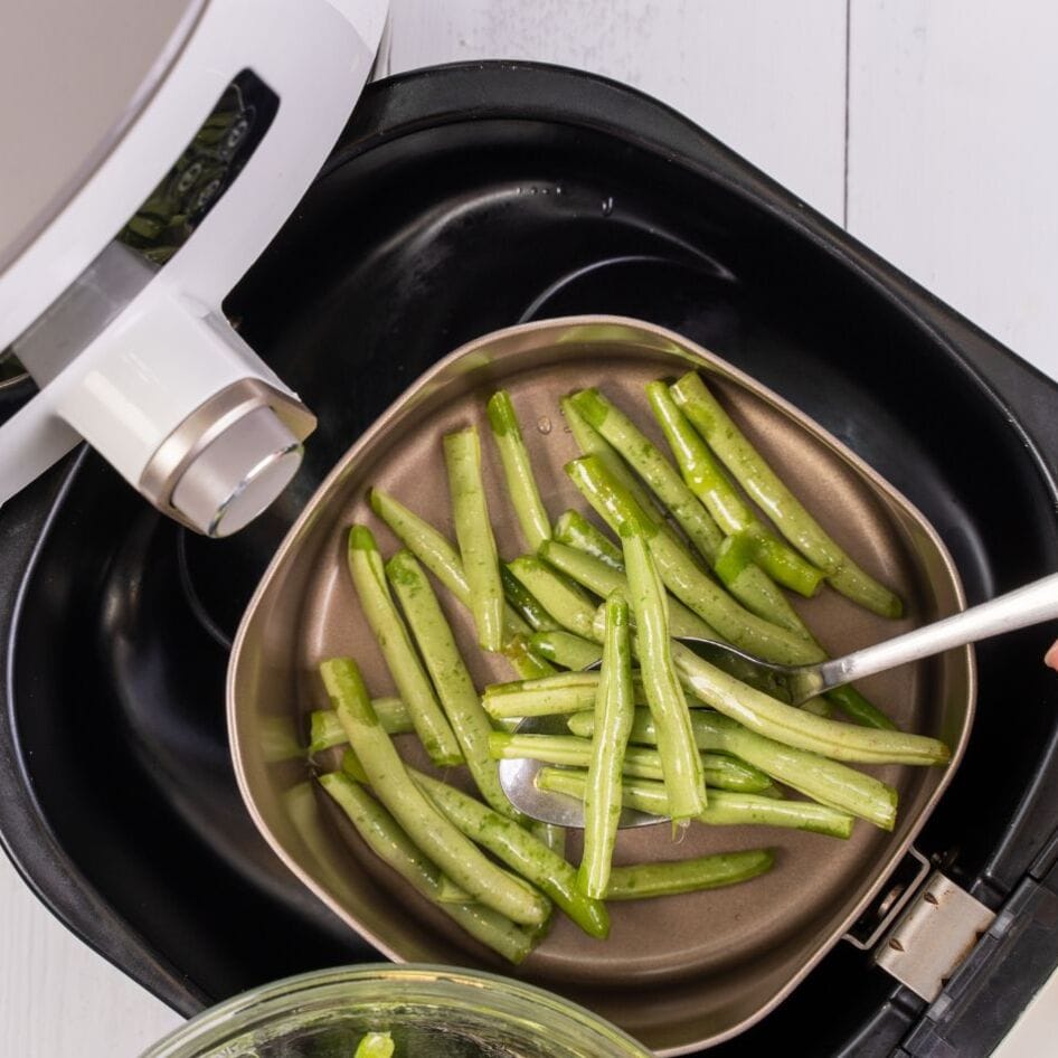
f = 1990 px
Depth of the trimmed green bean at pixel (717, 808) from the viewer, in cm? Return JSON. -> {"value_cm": 54.1}
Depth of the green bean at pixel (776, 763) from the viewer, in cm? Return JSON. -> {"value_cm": 53.6}
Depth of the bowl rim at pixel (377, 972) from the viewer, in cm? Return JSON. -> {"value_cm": 50.4}
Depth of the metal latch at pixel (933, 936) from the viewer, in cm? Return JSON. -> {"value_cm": 50.9}
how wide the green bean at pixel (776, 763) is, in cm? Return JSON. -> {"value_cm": 0.9}
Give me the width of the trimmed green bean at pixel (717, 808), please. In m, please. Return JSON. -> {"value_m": 0.010}
